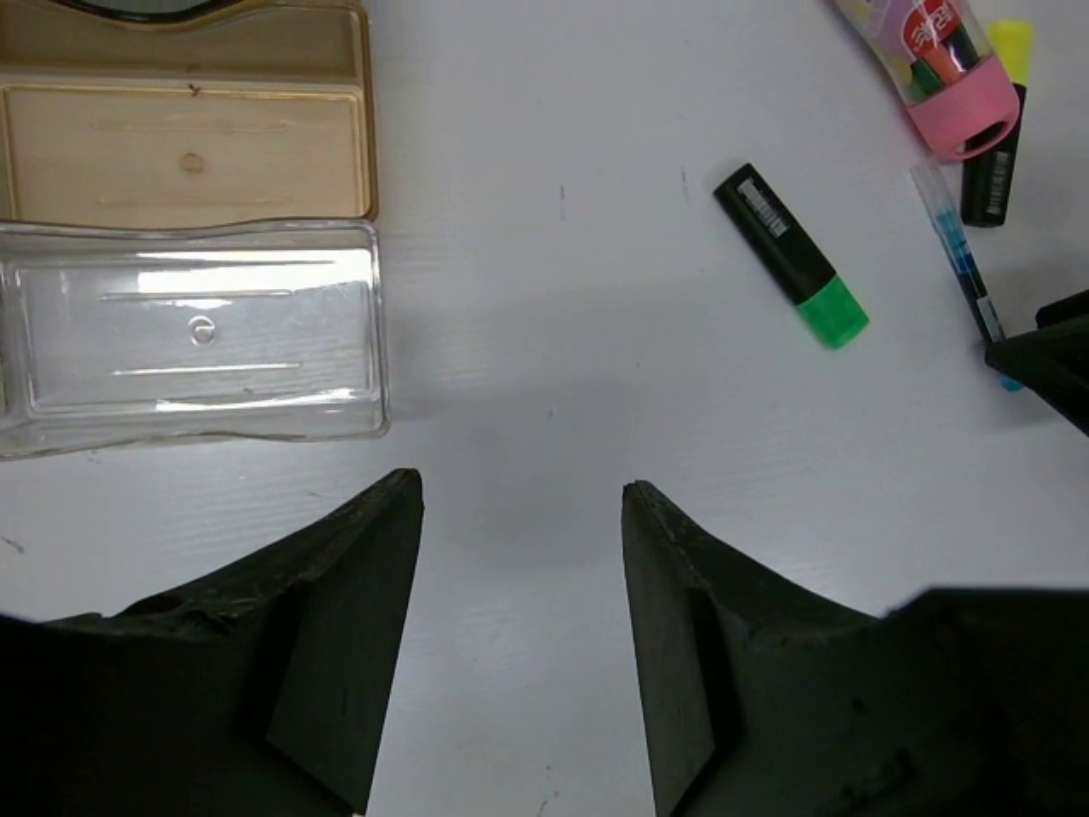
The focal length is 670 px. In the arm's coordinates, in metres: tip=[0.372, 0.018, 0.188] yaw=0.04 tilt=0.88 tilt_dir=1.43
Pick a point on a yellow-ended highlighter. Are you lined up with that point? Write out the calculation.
Yellow-ended highlighter: pixel (996, 145)
Going straight down, the gripper lands at: (457, 441)
Gap right in the picture: about 0.285 m
Gap up in the picture: about 0.157 m
Picture right, in the arm's axes = (cos(yaw), sin(yaw)) = (cos(0.04), sin(0.04)) = (0.999, 0.040)
Picture up, in the arm's axes = (-sin(yaw), cos(yaw)) = (-0.040, 0.999)
Move = gap right * picture right + gap up * picture up = 0.285 * (0.999, 0.040) + 0.157 * (-0.040, 0.999) = (0.278, 0.168) m
Target = tip + move = (0.372, 0.018) + (0.278, 0.168) = (0.650, 0.186) m
Length of the move = sqrt(0.278^2 + 0.168^2) = 0.325 m
Lined up (within 0.02 m)? 0.325 >= 0.02, so no
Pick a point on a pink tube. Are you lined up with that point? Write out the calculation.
Pink tube: pixel (938, 60)
Going straight down, the gripper lands at: (457, 441)
Gap right in the picture: about 0.230 m
Gap up in the picture: about 0.186 m
Picture right, in the arm's axes = (cos(yaw), sin(yaw)) = (cos(0.04), sin(0.04)) = (0.999, 0.040)
Picture up, in the arm's axes = (-sin(yaw), cos(yaw)) = (-0.040, 0.999)
Move = gap right * picture right + gap up * picture up = 0.230 * (0.999, 0.040) + 0.186 * (-0.040, 0.999) = (0.222, 0.195) m
Target = tip + move = (0.372, 0.018) + (0.222, 0.195) = (0.594, 0.213) m
Length of the move = sqrt(0.222^2 + 0.195^2) = 0.295 m
Lined up (within 0.02 m)? 0.295 >= 0.02, so no
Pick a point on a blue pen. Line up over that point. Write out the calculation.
Blue pen: pixel (967, 273)
Going straight down, the gripper lands at: (457, 441)
Gap right in the picture: about 0.281 m
Gap up in the picture: about 0.091 m
Picture right, in the arm's axes = (cos(yaw), sin(yaw)) = (cos(0.04), sin(0.04)) = (0.999, 0.040)
Picture up, in the arm's axes = (-sin(yaw), cos(yaw)) = (-0.040, 0.999)
Move = gap right * picture right + gap up * picture up = 0.281 * (0.999, 0.040) + 0.091 * (-0.040, 0.999) = (0.277, 0.102) m
Target = tip + move = (0.372, 0.018) + (0.277, 0.102) = (0.649, 0.120) m
Length of the move = sqrt(0.277^2 + 0.102^2) = 0.295 m
Lined up before moving (within 0.02 m)? 0.295 >= 0.02, so no
